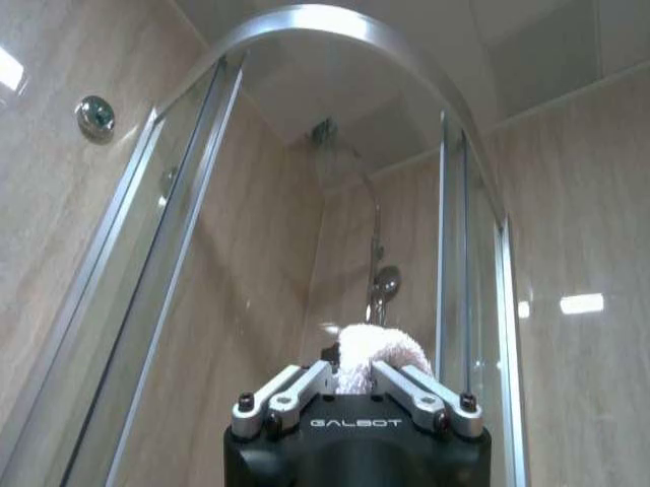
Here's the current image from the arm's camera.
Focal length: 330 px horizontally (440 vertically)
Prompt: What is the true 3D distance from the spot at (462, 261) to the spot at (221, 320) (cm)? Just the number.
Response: 82.5

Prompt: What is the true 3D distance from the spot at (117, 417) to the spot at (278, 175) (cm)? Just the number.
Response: 102.1

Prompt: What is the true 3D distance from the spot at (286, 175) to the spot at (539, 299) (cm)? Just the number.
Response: 102.0

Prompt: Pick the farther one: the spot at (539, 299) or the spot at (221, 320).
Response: spot at (221, 320)

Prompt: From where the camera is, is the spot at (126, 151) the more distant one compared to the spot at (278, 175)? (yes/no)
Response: No.

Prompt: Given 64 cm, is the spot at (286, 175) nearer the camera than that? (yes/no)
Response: No.

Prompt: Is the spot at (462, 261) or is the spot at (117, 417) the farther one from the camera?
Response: spot at (462, 261)

